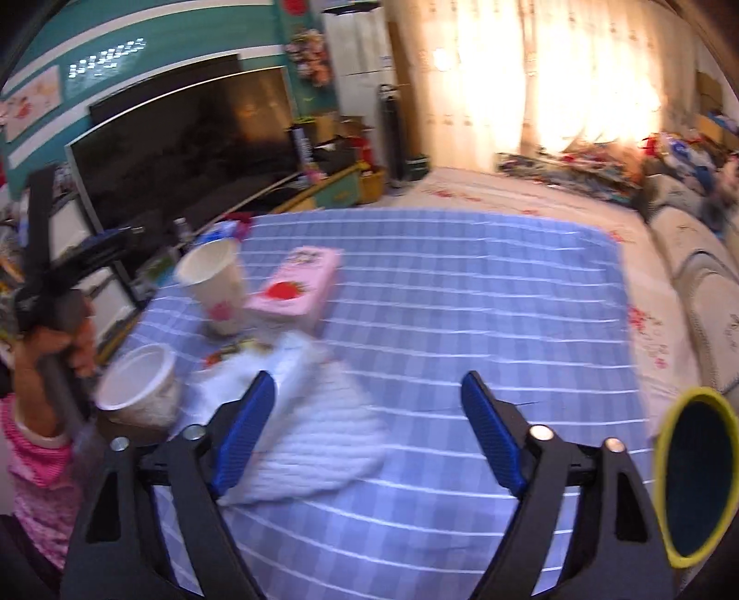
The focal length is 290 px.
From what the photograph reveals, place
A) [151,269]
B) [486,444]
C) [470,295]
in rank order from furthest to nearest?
[151,269] → [470,295] → [486,444]

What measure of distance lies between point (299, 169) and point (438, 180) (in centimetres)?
106.4

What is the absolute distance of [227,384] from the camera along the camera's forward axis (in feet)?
0.643

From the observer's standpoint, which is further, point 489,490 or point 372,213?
point 372,213

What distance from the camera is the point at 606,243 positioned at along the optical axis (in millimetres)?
281

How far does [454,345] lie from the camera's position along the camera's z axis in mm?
231

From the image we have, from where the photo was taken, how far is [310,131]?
1.710 m

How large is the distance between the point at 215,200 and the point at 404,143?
1.596 meters

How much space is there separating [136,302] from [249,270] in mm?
1118

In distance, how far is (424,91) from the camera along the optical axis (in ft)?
6.863

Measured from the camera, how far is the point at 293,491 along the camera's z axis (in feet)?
0.518

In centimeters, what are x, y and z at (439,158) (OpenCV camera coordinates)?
(70.6, -139.4, 245.4)

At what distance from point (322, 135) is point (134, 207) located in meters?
1.332

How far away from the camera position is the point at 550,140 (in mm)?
1803

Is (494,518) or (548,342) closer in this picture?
(494,518)

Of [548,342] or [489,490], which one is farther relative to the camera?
[548,342]

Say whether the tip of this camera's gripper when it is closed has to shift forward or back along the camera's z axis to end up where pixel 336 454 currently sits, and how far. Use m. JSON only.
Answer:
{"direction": "forward", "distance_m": 0.045}

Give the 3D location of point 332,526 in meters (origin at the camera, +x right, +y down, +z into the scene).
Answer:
(-0.022, 0.143, 0.138)

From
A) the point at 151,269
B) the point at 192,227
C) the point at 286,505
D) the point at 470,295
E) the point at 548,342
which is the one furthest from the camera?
the point at 192,227

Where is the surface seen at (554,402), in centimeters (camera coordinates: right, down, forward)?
(14.3, 7.7, 17.3)

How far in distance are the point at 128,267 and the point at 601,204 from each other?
302.3 cm

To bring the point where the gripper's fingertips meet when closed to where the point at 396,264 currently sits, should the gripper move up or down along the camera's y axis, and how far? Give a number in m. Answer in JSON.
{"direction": "up", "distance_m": 0.080}

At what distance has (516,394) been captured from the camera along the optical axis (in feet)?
0.610

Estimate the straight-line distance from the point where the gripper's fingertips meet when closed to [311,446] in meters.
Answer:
0.085

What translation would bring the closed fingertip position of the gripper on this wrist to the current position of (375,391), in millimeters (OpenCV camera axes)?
(5, 33, 83)

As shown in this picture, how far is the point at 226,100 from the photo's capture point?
121.6 cm
